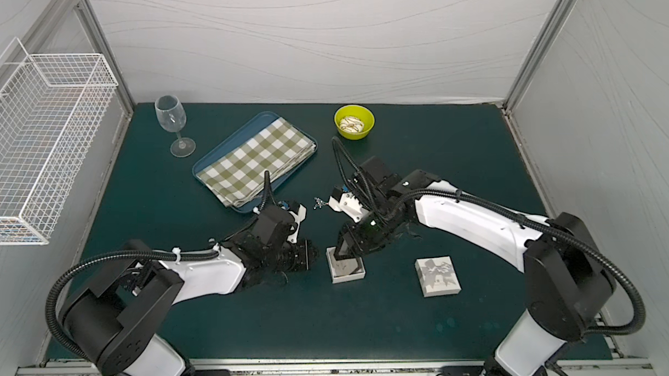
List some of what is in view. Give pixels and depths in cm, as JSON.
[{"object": "green checked cloth", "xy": [236, 178], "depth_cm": 105.9}, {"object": "yellow-green plastic bowl", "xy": [366, 115], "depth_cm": 116.5}, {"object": "white striped item in bowl", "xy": [351, 124], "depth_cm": 115.4}, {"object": "white wire basket", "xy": [7, 167], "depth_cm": 70.0}, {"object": "clear wine glass", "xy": [170, 112], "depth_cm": 99.7}, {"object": "blue rectangular tray", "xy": [235, 142], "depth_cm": 114.1}]
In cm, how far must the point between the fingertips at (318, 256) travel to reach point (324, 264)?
3.1
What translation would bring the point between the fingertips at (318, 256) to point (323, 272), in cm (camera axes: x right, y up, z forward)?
1.1, -3.9, 1.0
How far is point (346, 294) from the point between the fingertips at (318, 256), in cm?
10.0
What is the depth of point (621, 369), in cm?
79.6
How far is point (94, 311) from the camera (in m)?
0.460
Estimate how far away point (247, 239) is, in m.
0.728
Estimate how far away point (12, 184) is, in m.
0.677
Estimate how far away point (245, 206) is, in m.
1.004
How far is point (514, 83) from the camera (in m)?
1.210
